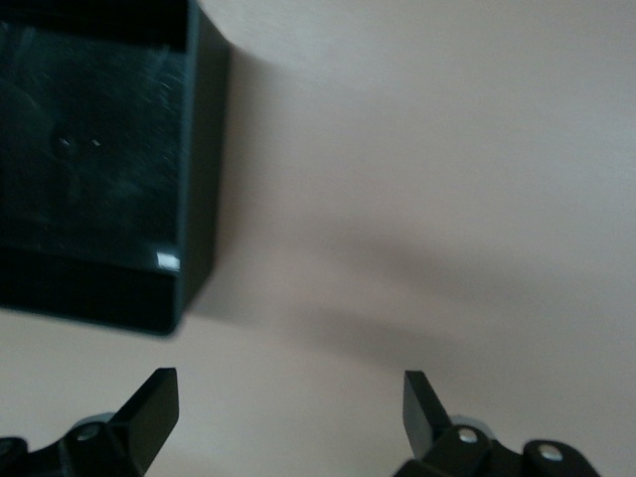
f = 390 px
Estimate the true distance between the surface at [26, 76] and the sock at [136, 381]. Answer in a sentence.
I don't see any sock in this image.
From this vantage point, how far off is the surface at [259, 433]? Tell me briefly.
Estimated at 42.2 centimeters.
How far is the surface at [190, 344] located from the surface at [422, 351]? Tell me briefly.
Best guess: 23.9 centimeters.
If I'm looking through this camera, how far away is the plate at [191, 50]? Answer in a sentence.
I can't tell, because I don't see any plate.
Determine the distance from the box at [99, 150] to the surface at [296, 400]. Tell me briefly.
approx 31.5 centimeters
